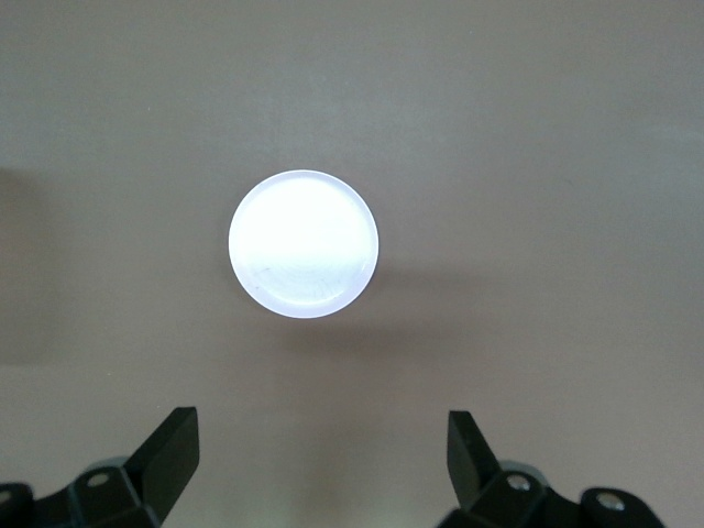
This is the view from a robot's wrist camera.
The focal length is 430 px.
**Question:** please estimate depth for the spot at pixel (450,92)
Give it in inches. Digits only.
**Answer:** 20.3

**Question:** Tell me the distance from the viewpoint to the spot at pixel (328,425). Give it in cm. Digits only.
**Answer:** 58.6

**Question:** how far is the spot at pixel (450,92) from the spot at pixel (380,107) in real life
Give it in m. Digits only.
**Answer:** 0.087

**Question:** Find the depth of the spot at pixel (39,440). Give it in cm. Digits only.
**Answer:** 57.9

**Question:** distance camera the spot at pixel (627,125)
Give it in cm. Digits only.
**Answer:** 52.7

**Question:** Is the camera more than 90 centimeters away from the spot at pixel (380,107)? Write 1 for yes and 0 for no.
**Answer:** 0

